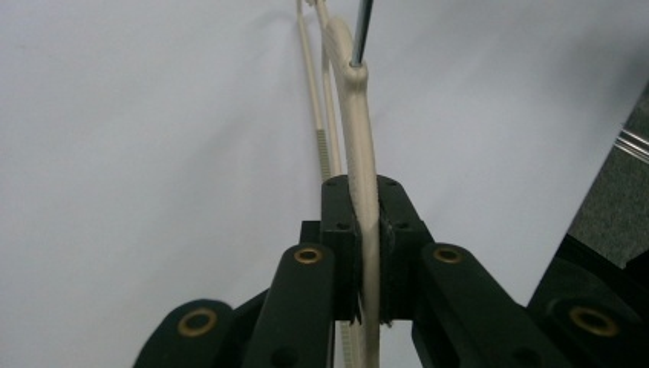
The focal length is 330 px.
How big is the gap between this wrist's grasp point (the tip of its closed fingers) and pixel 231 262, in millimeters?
105

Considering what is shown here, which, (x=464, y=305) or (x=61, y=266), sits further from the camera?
(x=61, y=266)

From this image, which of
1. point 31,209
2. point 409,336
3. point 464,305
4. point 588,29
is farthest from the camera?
point 588,29

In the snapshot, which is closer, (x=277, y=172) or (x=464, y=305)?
(x=464, y=305)

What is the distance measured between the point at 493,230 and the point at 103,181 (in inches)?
9.70

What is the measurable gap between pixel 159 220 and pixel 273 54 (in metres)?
0.155

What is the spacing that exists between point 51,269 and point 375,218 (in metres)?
0.198

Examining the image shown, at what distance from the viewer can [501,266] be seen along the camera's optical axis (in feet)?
0.624

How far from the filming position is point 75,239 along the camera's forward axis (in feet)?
0.634

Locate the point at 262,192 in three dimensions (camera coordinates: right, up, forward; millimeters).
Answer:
(-39, -5, 210)

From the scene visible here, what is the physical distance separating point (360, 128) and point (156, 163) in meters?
0.176

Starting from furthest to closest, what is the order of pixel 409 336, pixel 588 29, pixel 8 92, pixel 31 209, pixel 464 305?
pixel 588 29
pixel 8 92
pixel 31 209
pixel 409 336
pixel 464 305

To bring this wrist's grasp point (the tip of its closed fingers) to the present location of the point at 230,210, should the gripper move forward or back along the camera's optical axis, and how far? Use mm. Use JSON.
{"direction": "forward", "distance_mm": 90}

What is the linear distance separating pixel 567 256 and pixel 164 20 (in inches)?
18.02

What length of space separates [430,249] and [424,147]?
0.541ft

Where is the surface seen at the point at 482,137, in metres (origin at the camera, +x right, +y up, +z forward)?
(0.111, 0.033, 0.232)

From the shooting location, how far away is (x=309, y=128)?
234 millimetres

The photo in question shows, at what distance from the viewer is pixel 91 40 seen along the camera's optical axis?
0.894ft

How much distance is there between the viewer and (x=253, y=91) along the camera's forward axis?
0.249 m

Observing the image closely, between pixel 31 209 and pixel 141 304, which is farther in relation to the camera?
pixel 31 209

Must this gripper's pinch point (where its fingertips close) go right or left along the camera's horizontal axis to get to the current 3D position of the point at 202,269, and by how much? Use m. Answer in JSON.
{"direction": "left", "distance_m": 0.078}

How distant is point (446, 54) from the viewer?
0.887 ft

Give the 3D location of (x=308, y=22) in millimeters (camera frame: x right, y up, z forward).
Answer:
(-14, 140, 287)

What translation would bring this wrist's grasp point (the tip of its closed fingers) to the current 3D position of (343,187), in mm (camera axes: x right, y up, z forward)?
(-4, 6, -8)

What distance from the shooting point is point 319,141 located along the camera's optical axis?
227mm

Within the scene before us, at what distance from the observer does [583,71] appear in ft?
0.865

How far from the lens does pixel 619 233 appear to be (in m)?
0.802
